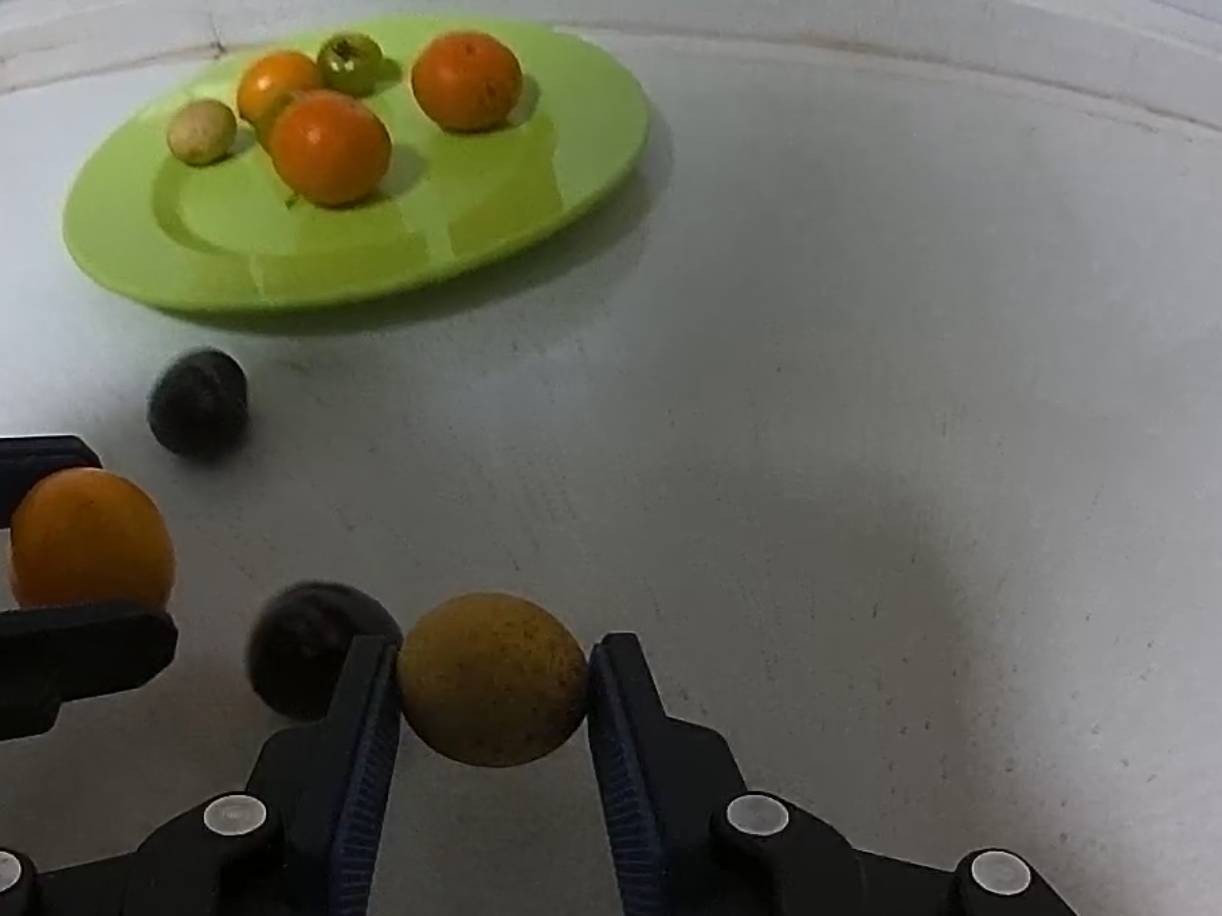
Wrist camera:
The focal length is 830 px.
Q: Give me the width of the brown speckled fruit at pixel column 492, row 678, please.
A: 2.5 cm
Q: Checking: how far is the yellowish fruit at pixel column 200, row 133 from the brown speckled fruit at pixel column 492, row 678?
A: 26.8 cm
Q: What's farther from the viewpoint: the green fruit at pixel column 349, row 61 or the brown speckled fruit at pixel column 492, row 678?
A: The green fruit
Q: What distance is the green plate from the camera at?
A: 26.6 cm
Q: What's the z-distance of the yellowish fruit at pixel column 200, row 133 from the camera?
A: 29.4 cm
